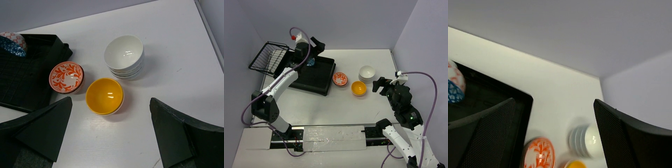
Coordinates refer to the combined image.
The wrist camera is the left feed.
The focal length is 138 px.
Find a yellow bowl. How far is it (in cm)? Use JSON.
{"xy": [104, 95], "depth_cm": 43.7}
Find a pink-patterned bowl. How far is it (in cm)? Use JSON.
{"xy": [14, 37], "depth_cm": 51.1}
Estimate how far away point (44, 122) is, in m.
0.093
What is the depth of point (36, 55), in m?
0.601
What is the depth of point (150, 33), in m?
0.535
